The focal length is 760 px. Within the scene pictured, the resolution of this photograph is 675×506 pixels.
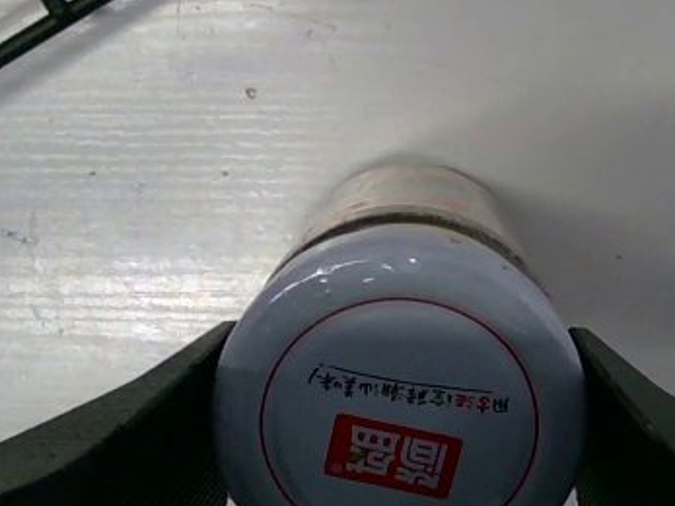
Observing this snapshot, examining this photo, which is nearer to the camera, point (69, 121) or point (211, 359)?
point (211, 359)

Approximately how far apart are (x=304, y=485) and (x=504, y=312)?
0.134 ft

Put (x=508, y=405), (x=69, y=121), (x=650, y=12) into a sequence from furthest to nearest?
(x=69, y=121) > (x=650, y=12) > (x=508, y=405)

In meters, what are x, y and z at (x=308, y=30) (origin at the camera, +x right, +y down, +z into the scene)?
(-0.007, -0.058, 0.199)

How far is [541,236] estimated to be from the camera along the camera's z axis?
204mm

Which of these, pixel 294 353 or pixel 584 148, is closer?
pixel 294 353

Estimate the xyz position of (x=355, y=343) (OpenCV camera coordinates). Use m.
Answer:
(0.003, 0.013, 0.112)

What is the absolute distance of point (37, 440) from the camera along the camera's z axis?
0.094 metres

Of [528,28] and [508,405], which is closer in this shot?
[508,405]

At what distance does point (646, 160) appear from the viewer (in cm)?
19.6

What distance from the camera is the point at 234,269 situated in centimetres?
21.6

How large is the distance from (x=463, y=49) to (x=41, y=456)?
146 millimetres

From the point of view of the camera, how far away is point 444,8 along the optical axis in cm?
19.4

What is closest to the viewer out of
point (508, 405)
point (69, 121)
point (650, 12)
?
point (508, 405)

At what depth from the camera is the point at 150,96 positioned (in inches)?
8.19

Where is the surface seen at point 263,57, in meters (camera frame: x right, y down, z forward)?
(-0.019, -0.051, 0.202)

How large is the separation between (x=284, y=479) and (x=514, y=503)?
0.036m

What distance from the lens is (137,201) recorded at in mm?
215

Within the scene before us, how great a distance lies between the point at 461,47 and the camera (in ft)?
0.642

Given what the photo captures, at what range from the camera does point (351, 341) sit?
0.112 metres

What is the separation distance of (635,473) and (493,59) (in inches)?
5.14

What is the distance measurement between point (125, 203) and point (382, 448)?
126 millimetres
